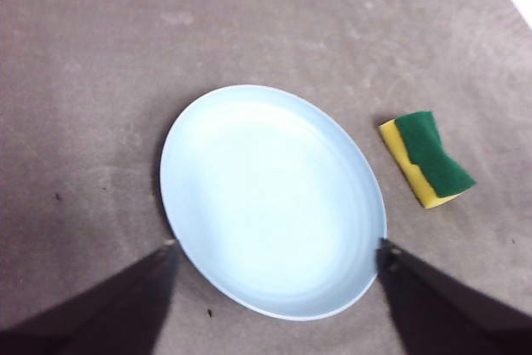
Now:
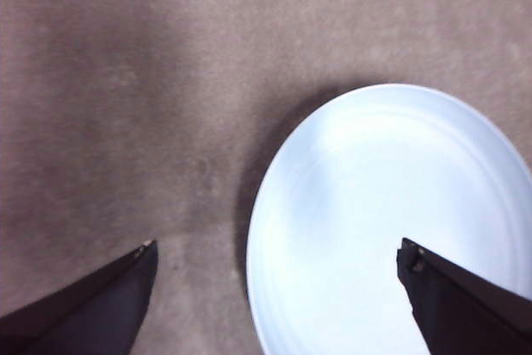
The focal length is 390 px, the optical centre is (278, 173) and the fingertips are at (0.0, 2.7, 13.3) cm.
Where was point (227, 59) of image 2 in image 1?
[148, 68]
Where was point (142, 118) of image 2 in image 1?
[85, 92]
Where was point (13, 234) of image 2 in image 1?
out of view
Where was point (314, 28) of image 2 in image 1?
[210, 58]
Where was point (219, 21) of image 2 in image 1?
[143, 45]
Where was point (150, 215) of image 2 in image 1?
[86, 151]
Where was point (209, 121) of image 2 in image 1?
[134, 100]
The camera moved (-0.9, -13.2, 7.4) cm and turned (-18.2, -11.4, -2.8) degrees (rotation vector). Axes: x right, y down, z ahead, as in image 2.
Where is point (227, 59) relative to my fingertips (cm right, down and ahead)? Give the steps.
In image 1: (148, 68)
Lens distortion: small
With the camera's turn undone = (148, 68) rotated by (18.2, 11.4, 2.8) degrees = (226, -79)
Parallax in y = -79 - 59 = -138 px
Pixels from centre = -79 - 173 = -252 px
Depth = (focal length · move down - pixels from centre · move ahead) / parallax = (390 · (-13.2) - (-252) · 7.4) / (-138) = (-5148 - (-1864.8)) / (-138) = -3283.2 / (-138) = 23.8 cm
Right of the camera = (x - centre x) · depth / focal length = (227 - 278) · 23.8 / 390 = -3.1 cm
Down from the camera = (y - centre y) · depth / focal length = (59 - 173) · 23.8 / 390 = -7.0 cm
Offset = (right, down, depth) - fingertips = (-3.1, -7.0, 23.8) - (0.0, 2.7, 13.3) = (-3.1, -9.7, 10.5) cm
Would closing now pinch that exact spot? no
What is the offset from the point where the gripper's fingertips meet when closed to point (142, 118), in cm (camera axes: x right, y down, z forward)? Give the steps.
In image 1: (85, 92)
Lens distortion: small
With the camera's turn undone = (85, 92) rotated by (18.2, 11.4, 2.8) degrees = (164, -48)
Parallax in y = -48 - 118 = -166 px
Pixels from centre = -48 - 173 = -221 px
Depth = (focal length · move down - pixels from centre · move ahead) / parallax = (390 · (-13.2) - (-221) · 7.4) / (-166) = (-5148 - (-1635.4)) / (-166) = -3512.6 / (-166) = 21.2 cm
Right of the camera = (x - centre x) · depth / focal length = (142 - 278) · 21.2 / 390 = -7.4 cm
Down from the camera = (y - centre y) · depth / focal length = (118 - 173) · 21.2 / 390 = -3.0 cm
Offset = (right, down, depth) - fingertips = (-7.4, -3.0, 21.2) - (0.0, 2.7, 13.3) = (-7.4, -5.7, 7.9) cm
Would closing now pinch that exact spot? no
